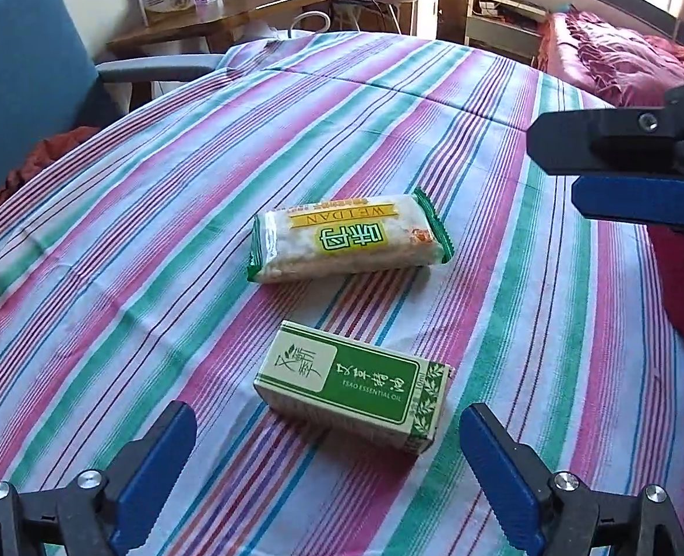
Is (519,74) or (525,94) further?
(519,74)

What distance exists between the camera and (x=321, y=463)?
5.31 inches

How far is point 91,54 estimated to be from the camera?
0.730 meters

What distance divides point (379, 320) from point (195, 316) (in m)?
0.098

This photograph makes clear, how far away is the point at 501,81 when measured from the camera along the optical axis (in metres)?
0.381

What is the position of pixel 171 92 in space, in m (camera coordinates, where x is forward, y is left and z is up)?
(0.363, 0.206, 0.233)

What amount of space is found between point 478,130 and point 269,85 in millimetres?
233

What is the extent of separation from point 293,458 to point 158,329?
0.336 feet

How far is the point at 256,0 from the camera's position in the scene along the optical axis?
2.490ft

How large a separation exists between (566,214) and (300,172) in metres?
0.199

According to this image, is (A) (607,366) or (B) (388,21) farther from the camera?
(B) (388,21)

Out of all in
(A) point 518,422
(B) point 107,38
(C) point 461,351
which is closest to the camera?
(A) point 518,422

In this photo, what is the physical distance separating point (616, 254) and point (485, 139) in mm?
148

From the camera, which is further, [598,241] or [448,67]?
[448,67]

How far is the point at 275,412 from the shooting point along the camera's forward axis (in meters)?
0.150

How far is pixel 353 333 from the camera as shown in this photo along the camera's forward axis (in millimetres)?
174

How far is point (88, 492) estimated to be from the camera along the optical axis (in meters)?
0.055

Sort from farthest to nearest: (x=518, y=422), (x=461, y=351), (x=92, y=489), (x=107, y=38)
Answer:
(x=107, y=38), (x=461, y=351), (x=518, y=422), (x=92, y=489)

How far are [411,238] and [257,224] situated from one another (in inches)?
3.42

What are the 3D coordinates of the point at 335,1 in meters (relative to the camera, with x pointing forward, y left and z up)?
(1.249, 0.011, 1.243)

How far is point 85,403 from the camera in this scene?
0.147 meters

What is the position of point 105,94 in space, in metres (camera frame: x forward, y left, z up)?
(0.615, 0.538, 0.439)

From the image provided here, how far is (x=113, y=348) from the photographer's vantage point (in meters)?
0.169
